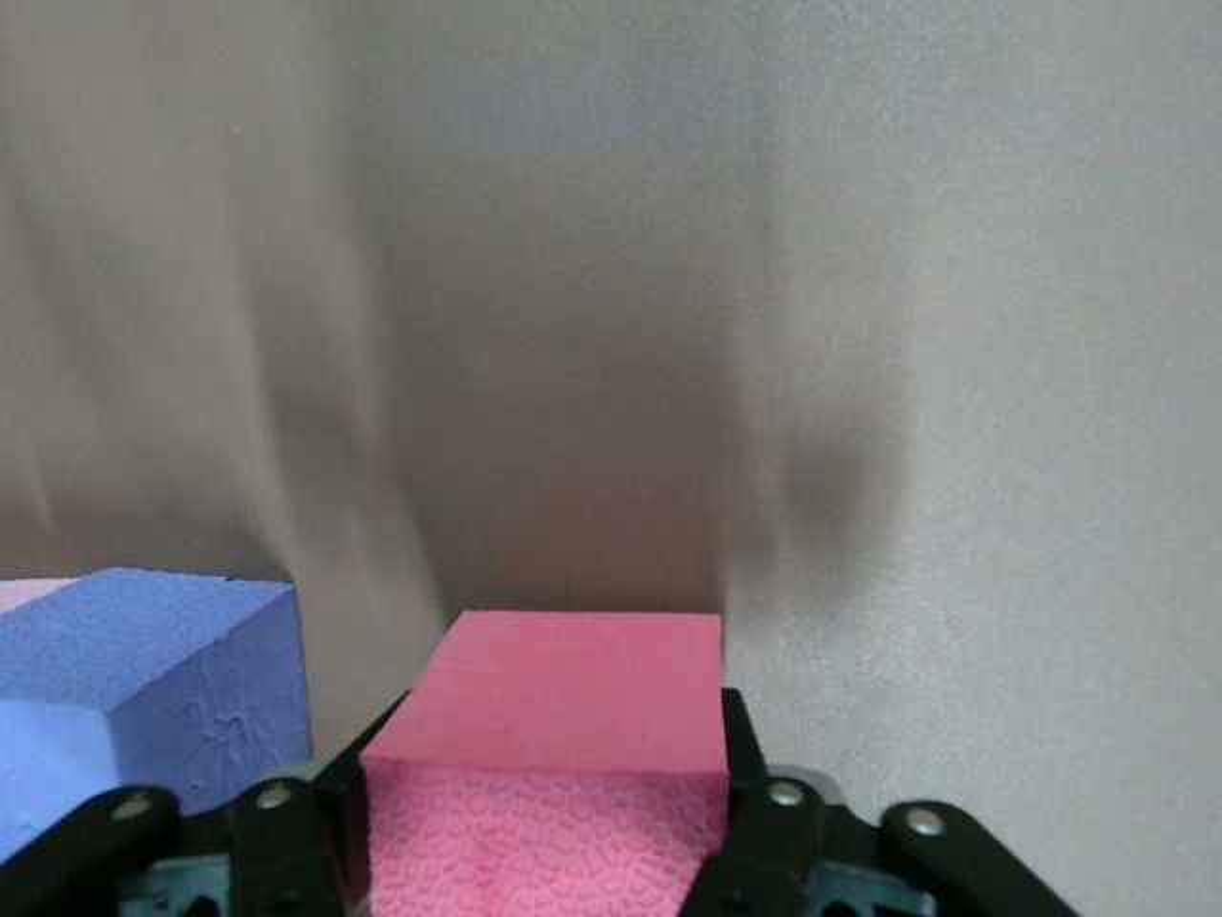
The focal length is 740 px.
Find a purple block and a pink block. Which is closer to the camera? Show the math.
Purple block: at (163, 679), depth ≈ 15.0 cm
Pink block: at (548, 778), depth ≈ 11.8 cm
Depths: 11.8 < 15.0
Closer to the camera: pink block
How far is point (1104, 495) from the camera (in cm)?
15.0
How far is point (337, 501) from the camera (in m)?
0.183
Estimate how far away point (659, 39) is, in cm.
14.5
